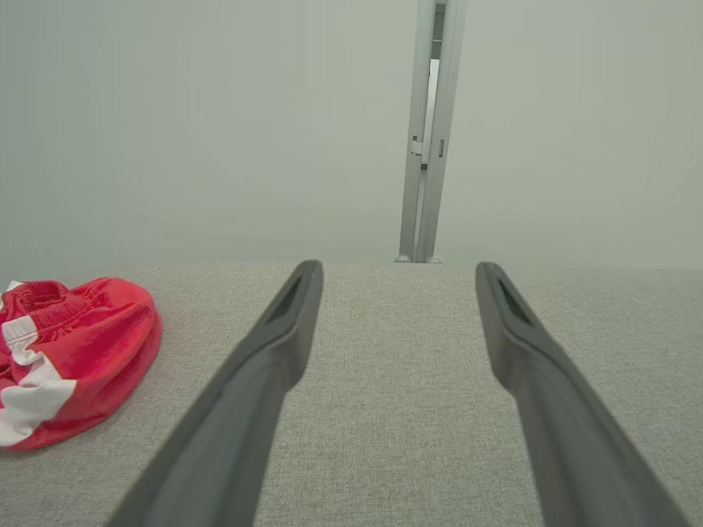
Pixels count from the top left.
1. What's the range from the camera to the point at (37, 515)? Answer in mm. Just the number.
222
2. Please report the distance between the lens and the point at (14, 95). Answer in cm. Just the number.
71.0
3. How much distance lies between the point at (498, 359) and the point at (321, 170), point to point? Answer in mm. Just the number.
737
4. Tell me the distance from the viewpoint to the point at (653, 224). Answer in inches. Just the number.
33.0
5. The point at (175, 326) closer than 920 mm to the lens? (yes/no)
yes
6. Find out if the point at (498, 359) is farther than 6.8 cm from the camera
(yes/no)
yes
